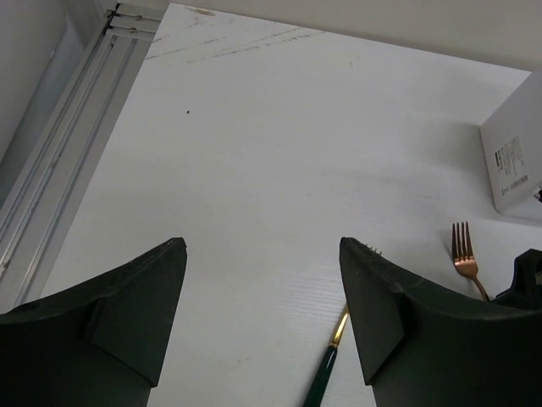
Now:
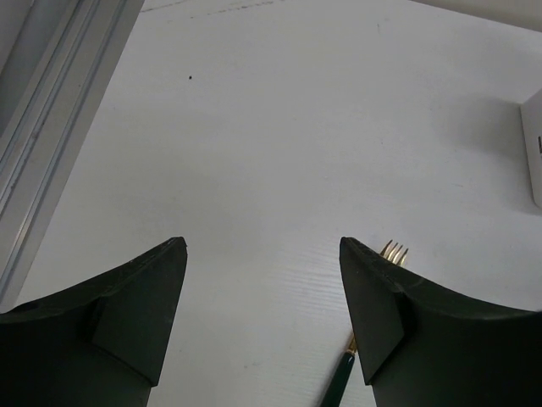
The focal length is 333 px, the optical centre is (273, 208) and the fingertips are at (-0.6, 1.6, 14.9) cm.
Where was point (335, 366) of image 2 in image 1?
[319, 360]
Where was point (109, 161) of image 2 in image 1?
[117, 186]
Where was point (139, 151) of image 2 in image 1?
[143, 177]
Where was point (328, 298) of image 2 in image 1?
[312, 298]
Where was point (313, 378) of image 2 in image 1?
[298, 374]
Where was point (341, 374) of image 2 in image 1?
[324, 368]
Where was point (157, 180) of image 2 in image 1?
[159, 202]
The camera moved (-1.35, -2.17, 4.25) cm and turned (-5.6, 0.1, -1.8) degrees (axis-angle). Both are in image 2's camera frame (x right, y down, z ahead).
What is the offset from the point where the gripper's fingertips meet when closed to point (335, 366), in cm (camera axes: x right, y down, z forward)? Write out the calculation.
Same point in image 1: (319, 360)
Lens distortion: small
Corrected for the turn = (319, 360) rotated by (5.6, -0.1, 1.8) degrees = (313, 323)
Parallax in y = 323 − 366 = -43 px
Pixels from centre = 323 − 208 = 115 px
Depth = (focal length × move down − pixels from centre × move ahead) ÷ parallax = (333 × (-2.17) − 115 × 4.25) ÷ (-43) = (-722.61 − 488.75) ÷ (-43) = -1211.36 ÷ (-43) = 28.2 cm
Right of the camera = (x − centre x) × depth ÷ focal length = (335 − 273) × 28.2 ÷ 333 = 5.3 cm
Down from the camera = (y − centre y) × depth ÷ focal length = (366 − 208) × 28.2 ÷ 333 = 13.4 cm
Offset = (right, down, depth) − fingertips = (5.3, 13.4, 28.2) − (-0.6, 1.6, 14.9) = (5.9, 11.8, 13.3) cm
Between the fingers? no
